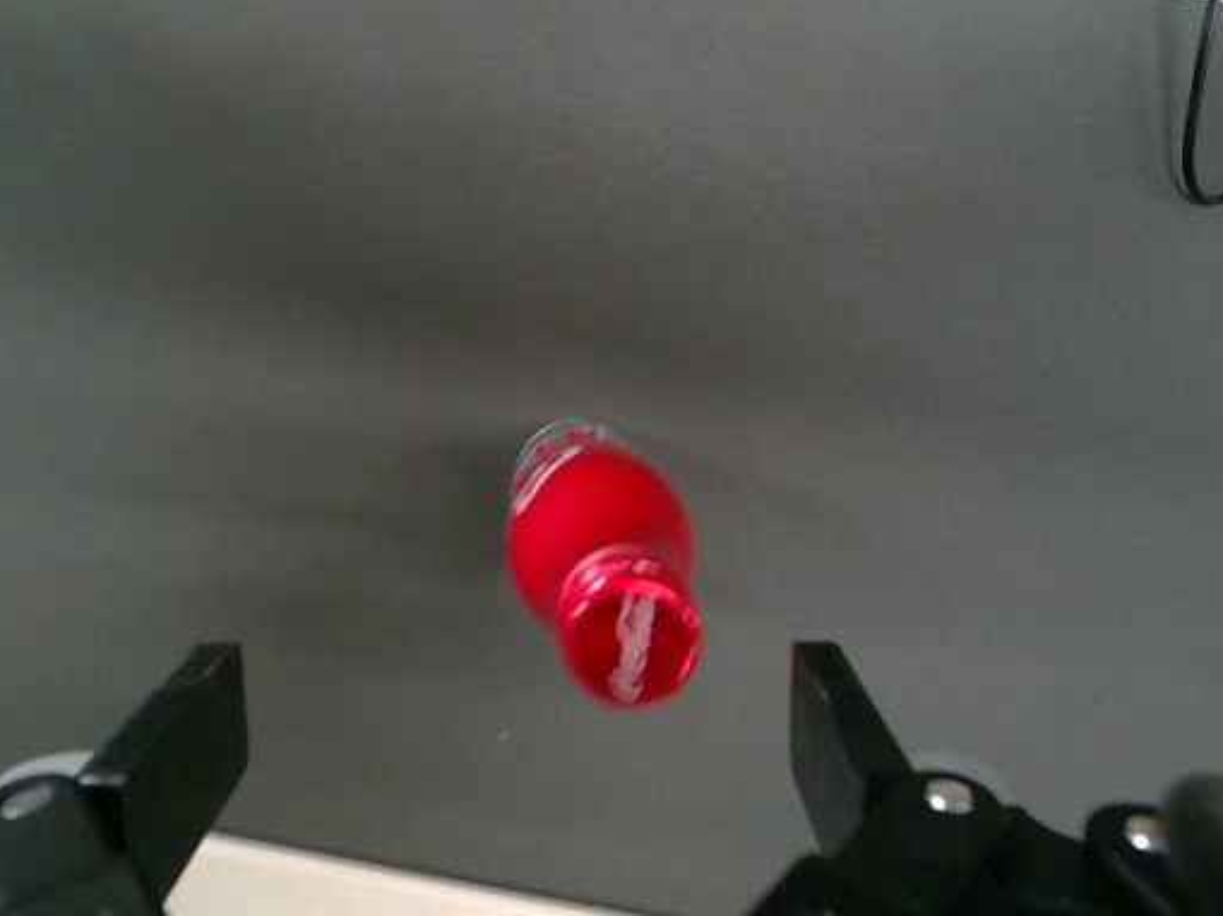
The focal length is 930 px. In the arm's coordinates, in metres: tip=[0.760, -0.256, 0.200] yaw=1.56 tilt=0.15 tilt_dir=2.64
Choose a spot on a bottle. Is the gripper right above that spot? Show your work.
Bottle: pixel (601, 561)
Going straight down, the gripper lands at: (507, 545)
Error right in the image ≈ 0.020 m
Error up in the image ≈ 0.006 m
Image right, in the arm's axes = (cos(yaw), sin(yaw)) = (cos(1.56), sin(1.56)) = (0.011, 1.000)
Image up, in the arm's axes = (-sin(yaw), cos(yaw)) = (-1.000, 0.011)
Move = error right × image right + error up × image up = 0.020 × (0.011, 1.000) + 0.006 × (-1.000, 0.011) = (-0.006, 0.020) m
Target = tip + move = (0.760, -0.256) + (-0.006, 0.020) = (0.754, -0.236) m
Length of the move = √((-0.006)² + 0.020²) = 0.021 m
Lined up (within 0.02 m)? 0.021 ≥ 0.02, so no
